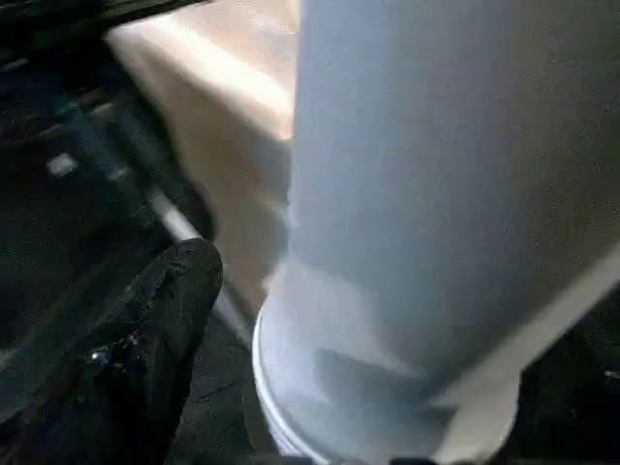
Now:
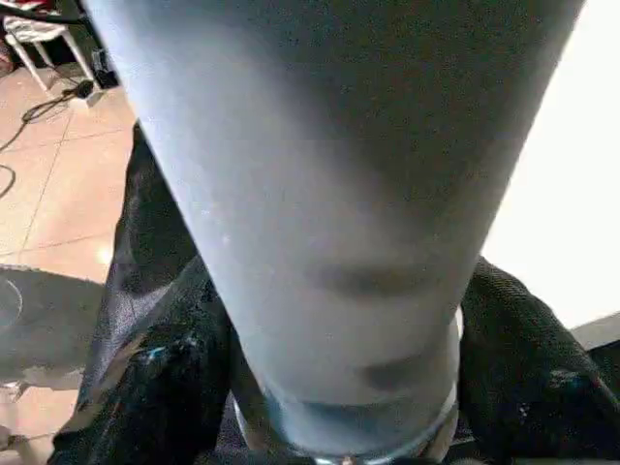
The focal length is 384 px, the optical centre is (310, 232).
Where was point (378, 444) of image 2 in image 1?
out of view
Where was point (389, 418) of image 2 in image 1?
out of view
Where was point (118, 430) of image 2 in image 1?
on the gripper
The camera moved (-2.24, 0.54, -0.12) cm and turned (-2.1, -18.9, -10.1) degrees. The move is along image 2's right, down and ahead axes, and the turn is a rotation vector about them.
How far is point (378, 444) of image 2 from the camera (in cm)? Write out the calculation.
Match in image 1: out of view, so can't triangulate
Estimated depth ≈ 7.7 cm
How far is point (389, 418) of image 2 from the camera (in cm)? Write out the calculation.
Match in image 1: out of view, so can't triangulate
Estimated depth ≈ 7.5 cm
